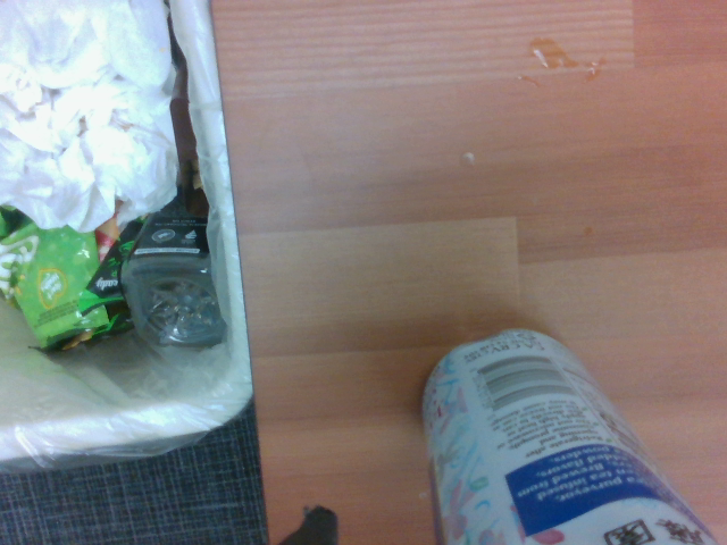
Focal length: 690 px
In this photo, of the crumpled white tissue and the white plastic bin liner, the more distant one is the crumpled white tissue.
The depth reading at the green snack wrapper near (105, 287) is 0.379 m.
